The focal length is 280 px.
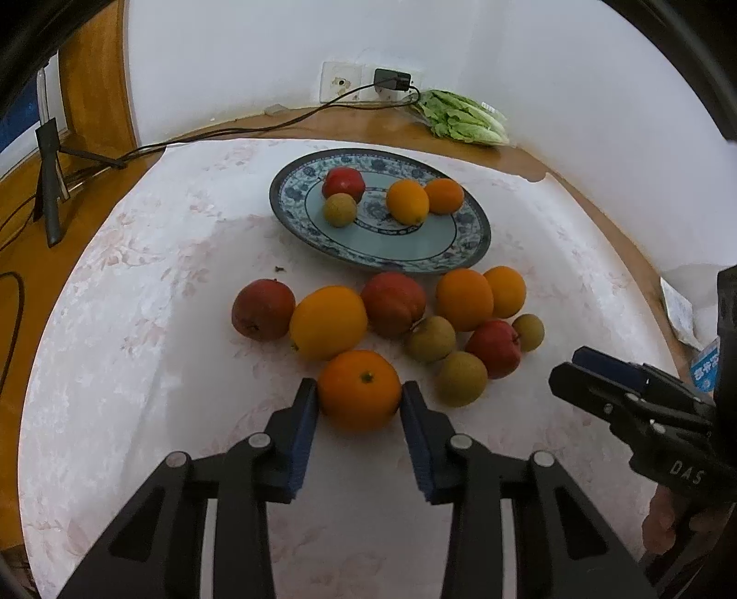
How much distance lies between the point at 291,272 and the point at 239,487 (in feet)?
0.429

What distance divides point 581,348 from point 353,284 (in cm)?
16.3

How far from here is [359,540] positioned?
0.091 m

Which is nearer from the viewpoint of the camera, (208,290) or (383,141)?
(208,290)

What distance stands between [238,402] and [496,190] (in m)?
0.338

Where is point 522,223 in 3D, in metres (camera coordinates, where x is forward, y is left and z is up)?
(0.256, -0.178, 0.098)

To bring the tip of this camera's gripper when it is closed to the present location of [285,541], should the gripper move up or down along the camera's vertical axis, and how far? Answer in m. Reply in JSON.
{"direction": "down", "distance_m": 0.058}

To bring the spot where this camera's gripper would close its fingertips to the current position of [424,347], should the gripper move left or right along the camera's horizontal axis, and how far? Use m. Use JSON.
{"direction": "right", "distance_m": 0.033}

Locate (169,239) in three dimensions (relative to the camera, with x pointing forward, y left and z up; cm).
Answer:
(17.0, 13.7, 5.5)

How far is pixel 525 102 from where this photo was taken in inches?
17.11

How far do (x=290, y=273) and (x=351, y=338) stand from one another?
6.8 cm

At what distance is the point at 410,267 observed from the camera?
171mm

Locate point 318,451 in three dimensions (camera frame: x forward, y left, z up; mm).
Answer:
(112, 17, -59)

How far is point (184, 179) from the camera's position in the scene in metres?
0.219

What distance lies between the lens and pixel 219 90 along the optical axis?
293 mm

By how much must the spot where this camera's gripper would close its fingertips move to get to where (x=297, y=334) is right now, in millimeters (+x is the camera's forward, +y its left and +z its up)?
(-11, 25, 26)

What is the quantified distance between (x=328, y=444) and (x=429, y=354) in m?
0.064

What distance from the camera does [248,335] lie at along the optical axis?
12.9 centimetres

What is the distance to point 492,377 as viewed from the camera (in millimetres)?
132

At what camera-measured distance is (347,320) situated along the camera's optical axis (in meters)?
0.122

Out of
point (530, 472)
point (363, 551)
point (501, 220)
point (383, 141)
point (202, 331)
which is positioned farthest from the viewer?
point (383, 141)

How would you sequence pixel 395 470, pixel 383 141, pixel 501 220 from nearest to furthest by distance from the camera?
pixel 395 470
pixel 501 220
pixel 383 141

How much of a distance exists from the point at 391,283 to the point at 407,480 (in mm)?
94

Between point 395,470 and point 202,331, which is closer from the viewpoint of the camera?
point 395,470

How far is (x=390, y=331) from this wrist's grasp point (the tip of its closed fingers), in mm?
33

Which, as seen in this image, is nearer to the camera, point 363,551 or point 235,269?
point 363,551

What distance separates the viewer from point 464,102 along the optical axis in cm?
38.8
